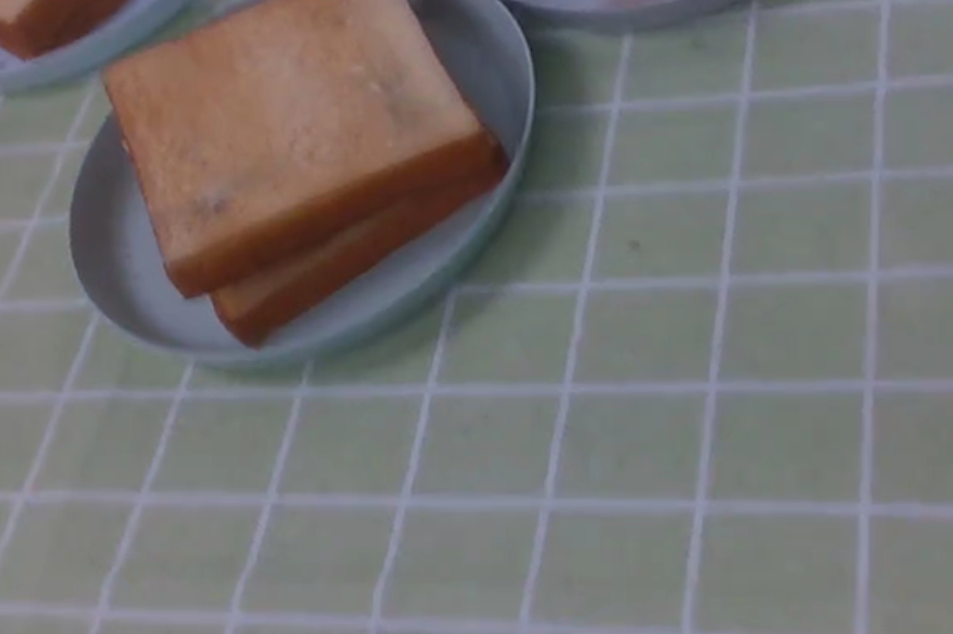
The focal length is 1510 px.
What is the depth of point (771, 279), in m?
0.487
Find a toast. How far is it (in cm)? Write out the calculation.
Pixel: (299, 117)
Edge pixels: (140, 186), (438, 59)
Apparent span = sqrt((438 - 140)^2 + (186 - 59)^2) = 324 px
Real span: about 11.4 cm
Distance from the camera = focal length * real span / apparent span = 1510 * 11.4 / 324 = 53.1 cm
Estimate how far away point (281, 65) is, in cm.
55.8
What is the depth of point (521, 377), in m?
0.496
